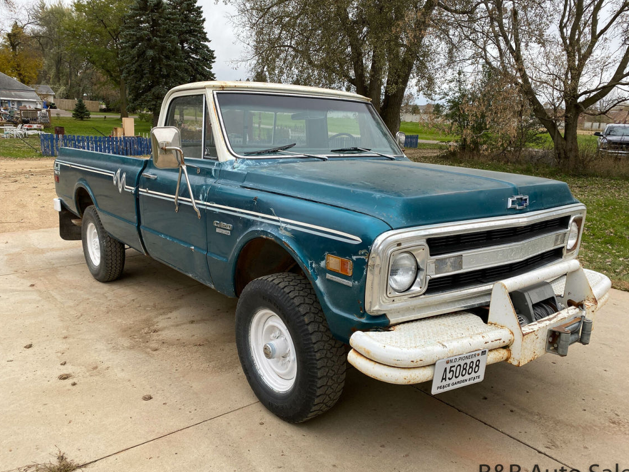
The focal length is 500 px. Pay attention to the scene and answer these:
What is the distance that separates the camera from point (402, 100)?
1800 cm

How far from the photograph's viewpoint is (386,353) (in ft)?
7.39

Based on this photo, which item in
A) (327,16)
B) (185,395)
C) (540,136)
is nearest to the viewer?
(185,395)

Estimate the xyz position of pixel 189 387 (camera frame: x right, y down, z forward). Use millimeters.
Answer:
(-821, 997, 3312)

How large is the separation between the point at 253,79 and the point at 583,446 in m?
16.1

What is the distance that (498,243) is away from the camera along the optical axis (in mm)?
2816

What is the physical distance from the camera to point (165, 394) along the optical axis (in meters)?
3.21

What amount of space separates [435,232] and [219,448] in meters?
1.61

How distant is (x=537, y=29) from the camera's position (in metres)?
14.3

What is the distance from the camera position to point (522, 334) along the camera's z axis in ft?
8.23

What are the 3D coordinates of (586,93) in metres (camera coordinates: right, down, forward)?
(7.64, -3.99, 14.28)

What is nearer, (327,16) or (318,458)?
(318,458)

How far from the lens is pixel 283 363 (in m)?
3.04

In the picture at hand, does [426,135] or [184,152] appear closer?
[184,152]

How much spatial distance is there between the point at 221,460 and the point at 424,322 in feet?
4.14

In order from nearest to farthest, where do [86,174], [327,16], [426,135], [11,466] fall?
[11,466], [86,174], [327,16], [426,135]

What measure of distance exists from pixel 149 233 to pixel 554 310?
3.16 m

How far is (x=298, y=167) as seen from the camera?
3356 millimetres

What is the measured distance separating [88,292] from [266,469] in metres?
3.37

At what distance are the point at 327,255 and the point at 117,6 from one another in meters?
55.8

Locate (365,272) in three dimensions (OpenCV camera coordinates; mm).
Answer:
(238, 171, 2350)

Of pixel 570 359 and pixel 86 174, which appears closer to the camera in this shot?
pixel 570 359

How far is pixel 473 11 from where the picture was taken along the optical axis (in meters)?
14.9
